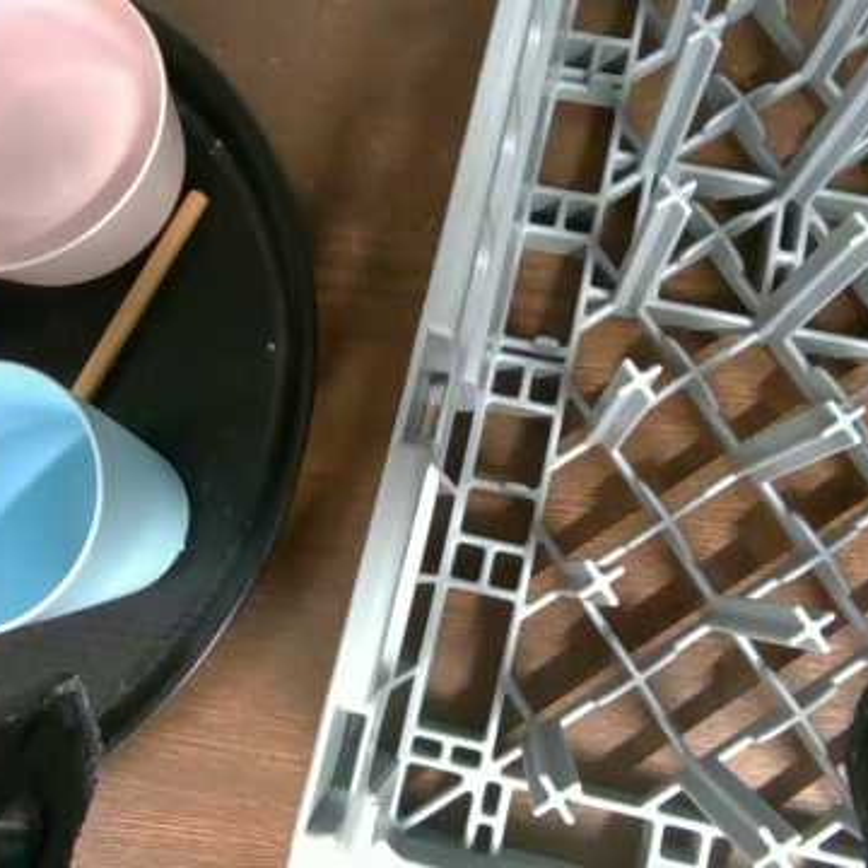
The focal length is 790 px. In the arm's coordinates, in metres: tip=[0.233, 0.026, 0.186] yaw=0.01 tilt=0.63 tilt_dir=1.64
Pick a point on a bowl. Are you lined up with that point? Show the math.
Bowl: at (6, 150)
Going straight down, the gripper lands at: (486, 634)
Gap right in the image ≈ -0.200 m
Gap up in the image ≈ 0.192 m
Image right, in the arm's axes = (cos(yaw), sin(yaw)) = (cos(0.01), sin(0.01)) = (1.000, 0.010)
Image up, in the arm's axes = (-sin(yaw), cos(yaw)) = (-0.010, 1.000)
Move = gap right · image right + gap up · image up = -0.200 · (1.000, 0.010) + 0.192 · (-0.010, 1.000) = (-0.202, 0.190) m
Goal = tip + move = (0.233, 0.026) + (-0.202, 0.190) = (0.031, 0.216) m
Length of the move = √((-0.202)² + 0.190²) = 0.277 m
Lined up (within 0.02 m)? 0.277 ≥ 0.02, so no
